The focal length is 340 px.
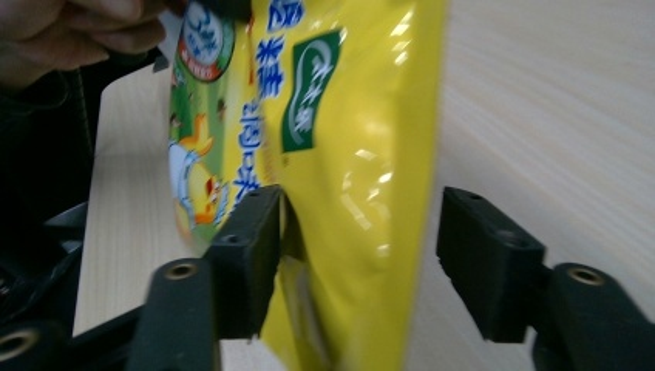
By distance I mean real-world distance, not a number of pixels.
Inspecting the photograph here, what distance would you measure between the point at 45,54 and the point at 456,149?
248 millimetres

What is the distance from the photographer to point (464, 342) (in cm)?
15.1

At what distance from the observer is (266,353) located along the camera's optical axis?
0.555 ft

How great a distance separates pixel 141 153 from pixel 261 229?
0.995 ft

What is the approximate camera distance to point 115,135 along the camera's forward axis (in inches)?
14.36

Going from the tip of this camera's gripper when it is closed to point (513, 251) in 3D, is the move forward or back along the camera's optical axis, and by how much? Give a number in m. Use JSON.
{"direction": "back", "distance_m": 0.045}

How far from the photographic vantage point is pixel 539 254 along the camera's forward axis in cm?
6.7

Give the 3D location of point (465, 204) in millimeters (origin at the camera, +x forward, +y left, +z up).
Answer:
(86, -35, -5)

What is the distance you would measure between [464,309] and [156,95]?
40.5cm

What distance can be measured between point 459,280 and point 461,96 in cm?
21.0

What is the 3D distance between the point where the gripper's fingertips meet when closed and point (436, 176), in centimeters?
12.1

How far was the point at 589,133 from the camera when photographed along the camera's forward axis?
0.682ft

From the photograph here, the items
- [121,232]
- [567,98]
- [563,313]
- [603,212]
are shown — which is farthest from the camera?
[121,232]

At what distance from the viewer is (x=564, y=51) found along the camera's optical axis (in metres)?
0.266

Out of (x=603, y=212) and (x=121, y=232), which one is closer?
(x=603, y=212)

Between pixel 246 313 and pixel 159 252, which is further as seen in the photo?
pixel 159 252

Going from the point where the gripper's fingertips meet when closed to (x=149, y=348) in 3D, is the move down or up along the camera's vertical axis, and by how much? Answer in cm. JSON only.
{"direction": "down", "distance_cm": 1.7}

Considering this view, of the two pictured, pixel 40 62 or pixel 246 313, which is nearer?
pixel 246 313

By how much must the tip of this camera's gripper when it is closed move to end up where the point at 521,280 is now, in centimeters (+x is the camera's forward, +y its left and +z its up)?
(-4.4, -3.1, -1.3)

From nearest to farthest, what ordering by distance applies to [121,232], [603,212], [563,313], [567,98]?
[563,313]
[603,212]
[567,98]
[121,232]

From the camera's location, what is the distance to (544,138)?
214mm

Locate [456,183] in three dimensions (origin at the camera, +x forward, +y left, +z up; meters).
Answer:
(0.208, -0.080, 0.001)

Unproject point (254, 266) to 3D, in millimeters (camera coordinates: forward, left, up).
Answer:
(69, 15, -17)

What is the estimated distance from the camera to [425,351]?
0.499 ft

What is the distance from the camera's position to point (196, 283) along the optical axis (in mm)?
60

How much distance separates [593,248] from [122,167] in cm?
36.4

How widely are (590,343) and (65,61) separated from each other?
0.810 feet
